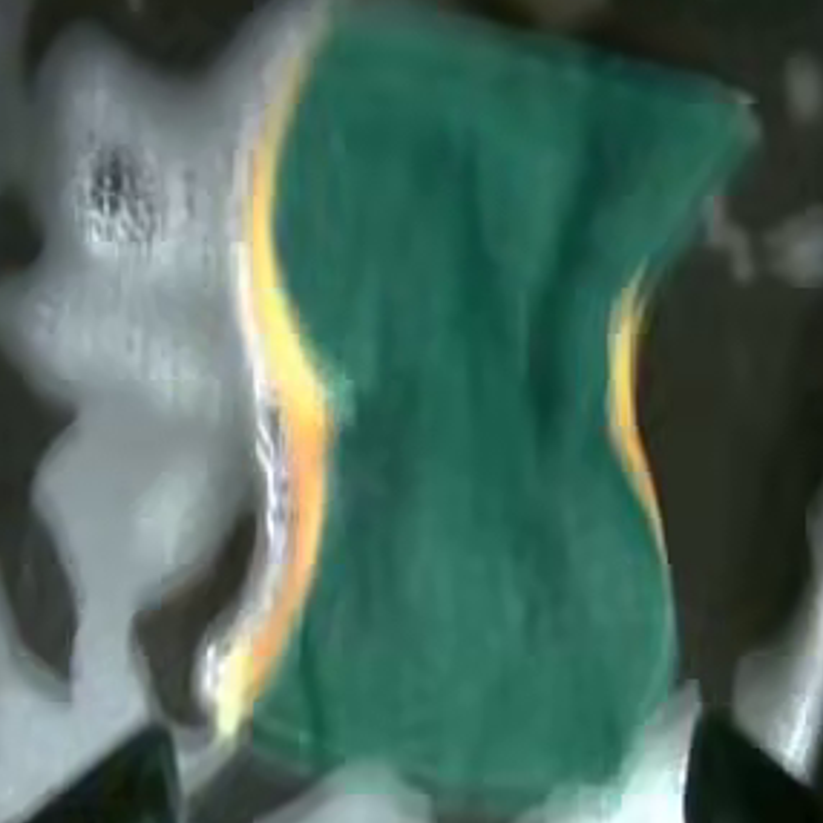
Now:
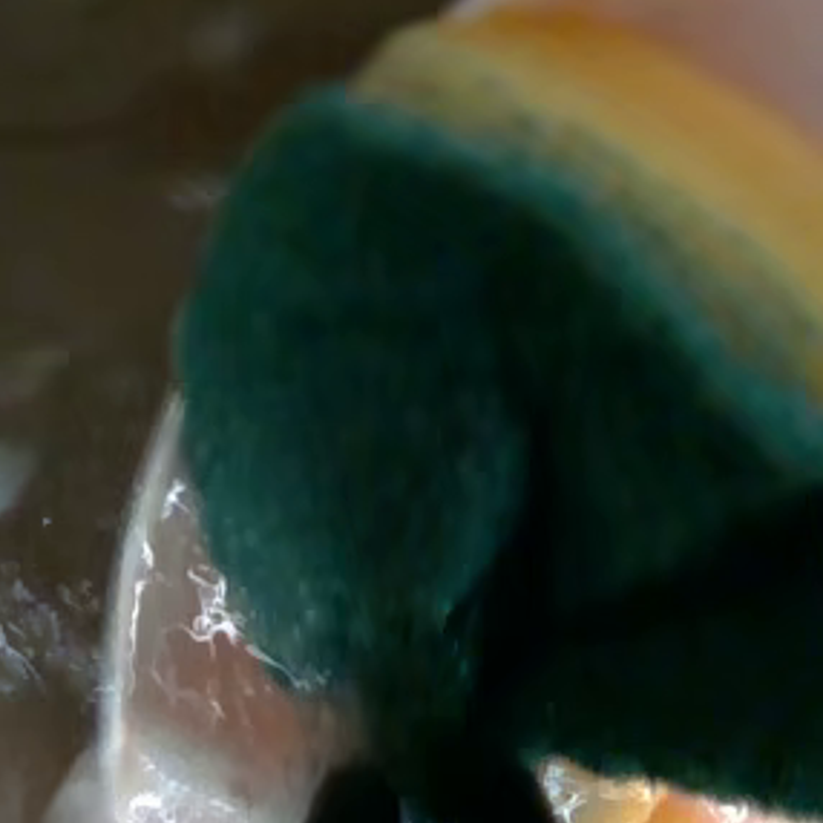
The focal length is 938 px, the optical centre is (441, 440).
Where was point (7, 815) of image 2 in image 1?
out of view
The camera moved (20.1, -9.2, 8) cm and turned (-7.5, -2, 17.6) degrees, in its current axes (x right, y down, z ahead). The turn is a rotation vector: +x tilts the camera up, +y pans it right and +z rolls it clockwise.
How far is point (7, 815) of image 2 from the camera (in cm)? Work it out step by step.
Match in image 1: out of view, so can't triangulate
Depth: about 11.0 cm
